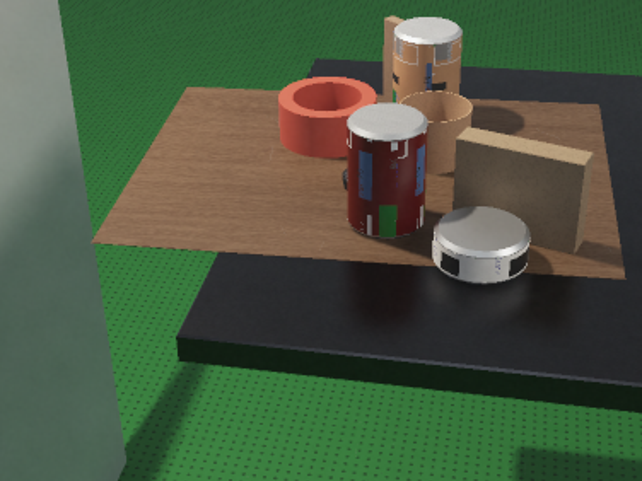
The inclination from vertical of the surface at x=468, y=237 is 90°.
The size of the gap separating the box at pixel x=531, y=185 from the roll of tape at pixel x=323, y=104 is 6.4 inches.
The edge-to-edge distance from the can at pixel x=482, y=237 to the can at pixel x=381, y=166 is 1.1 inches.
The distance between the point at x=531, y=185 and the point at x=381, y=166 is 5.3 inches.
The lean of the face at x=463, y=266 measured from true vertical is 0°.
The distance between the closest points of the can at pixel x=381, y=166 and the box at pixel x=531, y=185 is 1.0 inches.
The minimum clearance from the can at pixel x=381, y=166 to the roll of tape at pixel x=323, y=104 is 4.1 inches.
